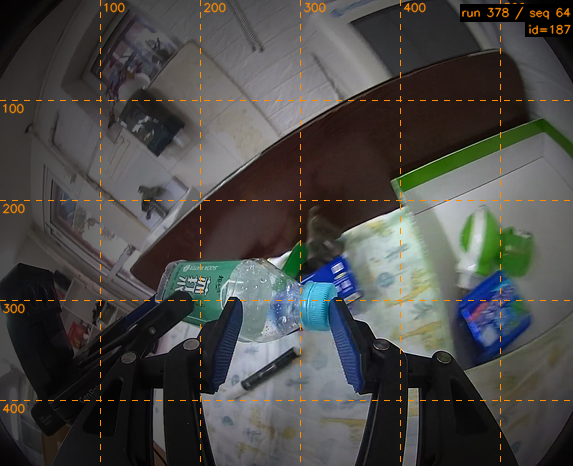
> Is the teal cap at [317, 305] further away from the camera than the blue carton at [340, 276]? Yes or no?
No.
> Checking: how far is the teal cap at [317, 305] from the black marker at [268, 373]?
0.185 m.
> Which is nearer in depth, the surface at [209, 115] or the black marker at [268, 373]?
The black marker at [268, 373].
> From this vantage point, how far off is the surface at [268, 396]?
0.228 m.
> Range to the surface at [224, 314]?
0.092 m.
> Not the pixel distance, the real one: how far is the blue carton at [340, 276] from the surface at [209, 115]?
0.700 m.
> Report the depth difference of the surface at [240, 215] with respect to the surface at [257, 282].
0.164 m.
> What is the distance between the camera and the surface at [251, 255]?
0.349 m.
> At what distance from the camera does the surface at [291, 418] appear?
0.194 m.
